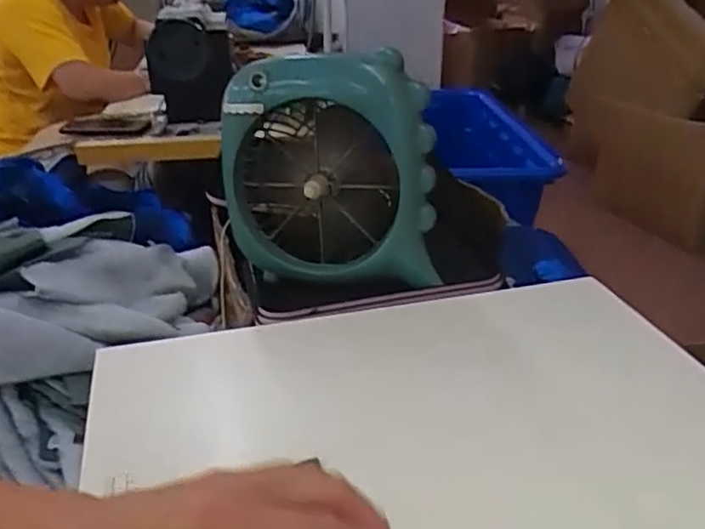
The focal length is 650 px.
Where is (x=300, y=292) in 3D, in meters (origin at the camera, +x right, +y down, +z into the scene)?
(-0.061, 0.033, 0.762)

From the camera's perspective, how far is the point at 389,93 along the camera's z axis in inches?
26.15

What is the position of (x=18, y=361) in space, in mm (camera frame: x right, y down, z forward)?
(-347, 100, 672)

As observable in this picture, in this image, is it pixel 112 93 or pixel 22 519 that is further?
pixel 112 93

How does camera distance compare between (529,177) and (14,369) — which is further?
(529,177)

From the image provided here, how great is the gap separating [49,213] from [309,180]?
1.750ft

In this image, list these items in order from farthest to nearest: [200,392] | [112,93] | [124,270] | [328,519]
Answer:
[112,93], [124,270], [200,392], [328,519]

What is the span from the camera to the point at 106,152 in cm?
139.1

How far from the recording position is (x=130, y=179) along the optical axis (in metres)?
1.417

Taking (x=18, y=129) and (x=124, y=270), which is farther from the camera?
(x=18, y=129)

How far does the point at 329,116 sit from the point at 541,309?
305mm

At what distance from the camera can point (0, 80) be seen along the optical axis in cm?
159.6

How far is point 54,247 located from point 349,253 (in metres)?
0.398

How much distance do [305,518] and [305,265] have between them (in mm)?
465

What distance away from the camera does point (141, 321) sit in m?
0.805

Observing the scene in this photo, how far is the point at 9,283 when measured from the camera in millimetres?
743

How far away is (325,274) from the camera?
2.421 ft

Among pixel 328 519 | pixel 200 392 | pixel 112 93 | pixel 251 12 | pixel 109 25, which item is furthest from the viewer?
pixel 251 12

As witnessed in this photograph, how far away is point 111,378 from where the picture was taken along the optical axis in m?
0.633

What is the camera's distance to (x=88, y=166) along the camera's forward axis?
4.279 feet

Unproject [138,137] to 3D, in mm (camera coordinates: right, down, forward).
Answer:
(-419, -248, 1263)

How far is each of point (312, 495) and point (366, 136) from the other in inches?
17.73

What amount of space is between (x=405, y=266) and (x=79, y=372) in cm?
37.7
